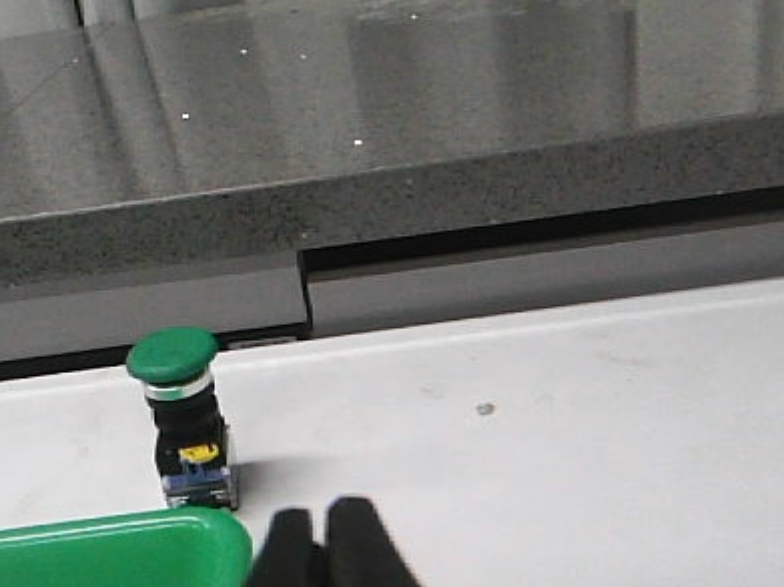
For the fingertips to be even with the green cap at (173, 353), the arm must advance 275 mm.
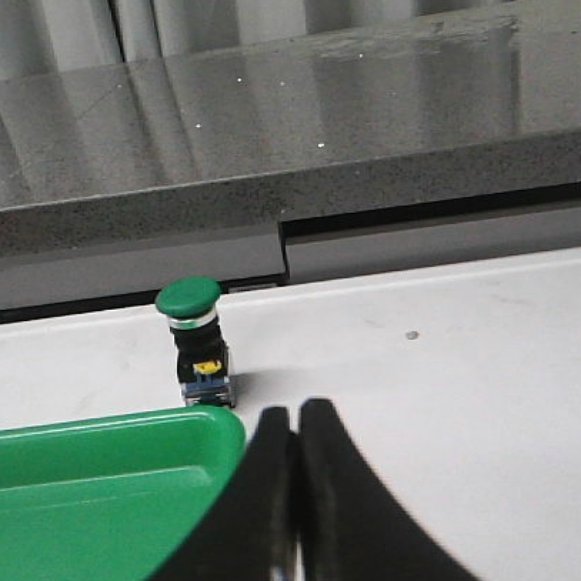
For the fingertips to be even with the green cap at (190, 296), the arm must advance 276 mm.
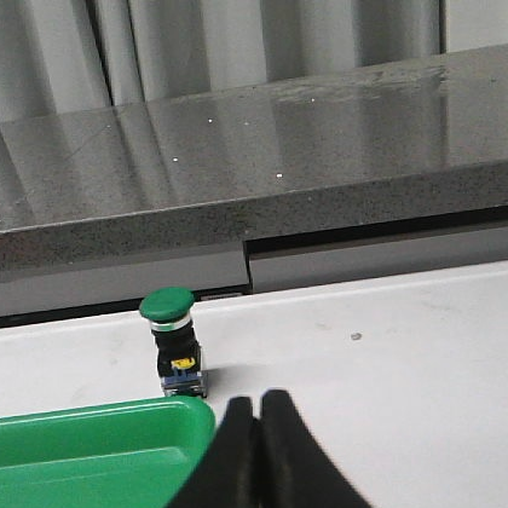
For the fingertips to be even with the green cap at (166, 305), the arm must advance 274 mm.
